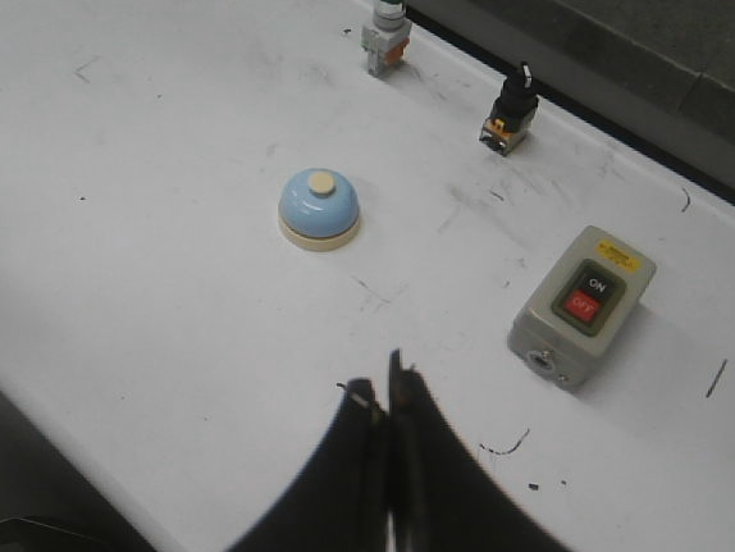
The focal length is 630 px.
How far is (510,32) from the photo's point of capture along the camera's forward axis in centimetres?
56.2

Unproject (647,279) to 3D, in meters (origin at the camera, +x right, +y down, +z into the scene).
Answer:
(0.185, 0.002, 0.418)

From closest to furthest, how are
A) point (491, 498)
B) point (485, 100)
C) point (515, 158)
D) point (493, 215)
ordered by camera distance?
point (491, 498) < point (493, 215) < point (515, 158) < point (485, 100)

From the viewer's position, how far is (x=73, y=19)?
1.880 ft

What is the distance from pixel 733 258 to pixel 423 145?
263 millimetres

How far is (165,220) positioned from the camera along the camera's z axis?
46.7 centimetres

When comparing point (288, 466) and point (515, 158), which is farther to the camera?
point (515, 158)

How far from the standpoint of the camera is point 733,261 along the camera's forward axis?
1.631 ft

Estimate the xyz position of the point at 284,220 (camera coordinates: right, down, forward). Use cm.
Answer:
(-6.0, -4.0, 46.0)

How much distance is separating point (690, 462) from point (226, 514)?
0.29 meters

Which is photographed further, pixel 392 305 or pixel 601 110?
pixel 601 110

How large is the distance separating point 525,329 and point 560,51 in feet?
0.88

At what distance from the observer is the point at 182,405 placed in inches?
15.54

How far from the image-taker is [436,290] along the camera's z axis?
0.46m

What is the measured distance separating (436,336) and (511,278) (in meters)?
0.08

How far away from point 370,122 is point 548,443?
0.980 feet

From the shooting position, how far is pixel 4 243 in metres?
0.44

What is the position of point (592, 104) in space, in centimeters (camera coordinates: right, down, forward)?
(20.1, -15.4, 56.0)

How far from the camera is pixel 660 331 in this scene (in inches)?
18.00

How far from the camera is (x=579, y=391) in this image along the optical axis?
426 millimetres

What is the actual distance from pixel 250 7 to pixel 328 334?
36.2cm

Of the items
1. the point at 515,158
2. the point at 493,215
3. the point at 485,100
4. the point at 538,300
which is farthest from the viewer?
the point at 485,100

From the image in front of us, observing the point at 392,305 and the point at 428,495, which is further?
the point at 392,305
